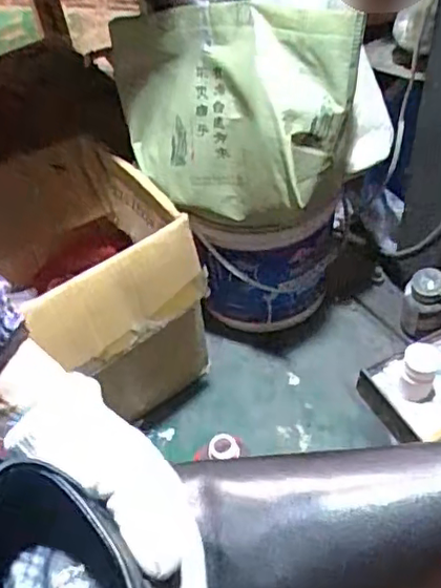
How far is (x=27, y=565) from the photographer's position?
1.103 ft

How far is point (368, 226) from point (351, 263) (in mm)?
77

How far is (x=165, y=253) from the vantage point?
758 millimetres

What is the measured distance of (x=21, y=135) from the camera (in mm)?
1005

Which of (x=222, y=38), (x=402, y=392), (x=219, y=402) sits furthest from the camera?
(x=219, y=402)

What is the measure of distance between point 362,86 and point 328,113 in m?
0.095

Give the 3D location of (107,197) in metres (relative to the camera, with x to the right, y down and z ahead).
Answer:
(-0.164, -0.139, 0.925)

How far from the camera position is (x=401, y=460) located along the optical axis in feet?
1.300

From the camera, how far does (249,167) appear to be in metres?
0.757

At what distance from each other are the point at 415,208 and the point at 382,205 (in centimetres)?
5.5

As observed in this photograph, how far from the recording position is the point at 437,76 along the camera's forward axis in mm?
776

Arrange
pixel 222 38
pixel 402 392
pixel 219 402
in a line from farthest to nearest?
pixel 219 402, pixel 222 38, pixel 402 392

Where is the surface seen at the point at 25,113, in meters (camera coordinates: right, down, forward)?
(-0.319, -0.295, 1.052)

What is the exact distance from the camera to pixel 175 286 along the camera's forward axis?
2.562 ft

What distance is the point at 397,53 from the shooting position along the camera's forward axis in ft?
2.694

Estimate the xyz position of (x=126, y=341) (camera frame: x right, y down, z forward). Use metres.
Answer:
(-0.114, 0.058, 0.770)

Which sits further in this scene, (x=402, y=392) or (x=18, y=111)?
(x=18, y=111)

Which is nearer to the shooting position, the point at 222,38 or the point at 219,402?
the point at 222,38

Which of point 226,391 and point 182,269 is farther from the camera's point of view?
point 226,391

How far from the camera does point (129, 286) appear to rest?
744 mm

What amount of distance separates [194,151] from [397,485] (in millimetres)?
532

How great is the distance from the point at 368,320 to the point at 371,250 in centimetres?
13.5

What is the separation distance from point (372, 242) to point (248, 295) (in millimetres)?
261
